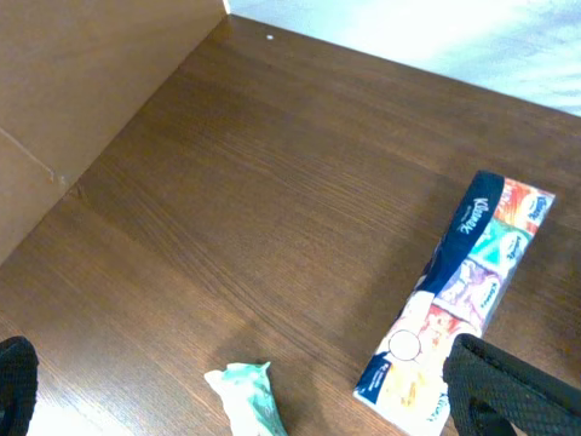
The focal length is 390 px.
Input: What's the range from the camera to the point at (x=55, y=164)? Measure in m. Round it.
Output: 0.54 m
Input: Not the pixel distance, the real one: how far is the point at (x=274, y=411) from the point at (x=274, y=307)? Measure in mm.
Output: 110 mm
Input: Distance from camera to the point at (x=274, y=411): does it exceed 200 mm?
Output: yes
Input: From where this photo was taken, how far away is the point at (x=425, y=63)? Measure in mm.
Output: 566 mm
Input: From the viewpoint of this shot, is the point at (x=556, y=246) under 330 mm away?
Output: no
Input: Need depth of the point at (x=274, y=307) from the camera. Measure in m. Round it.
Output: 0.45 m
